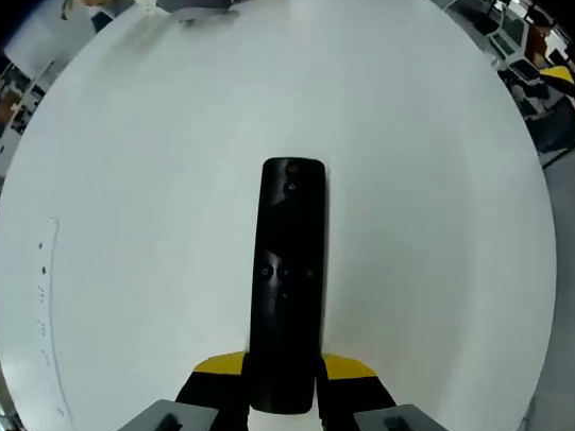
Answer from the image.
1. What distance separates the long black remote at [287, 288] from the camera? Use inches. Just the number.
4.2
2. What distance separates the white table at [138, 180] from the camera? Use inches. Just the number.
6.0
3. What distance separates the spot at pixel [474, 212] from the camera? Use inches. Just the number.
5.2
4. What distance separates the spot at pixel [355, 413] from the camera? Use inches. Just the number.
1.8
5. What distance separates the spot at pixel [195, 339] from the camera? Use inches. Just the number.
4.7
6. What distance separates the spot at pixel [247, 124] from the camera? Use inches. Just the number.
6.2
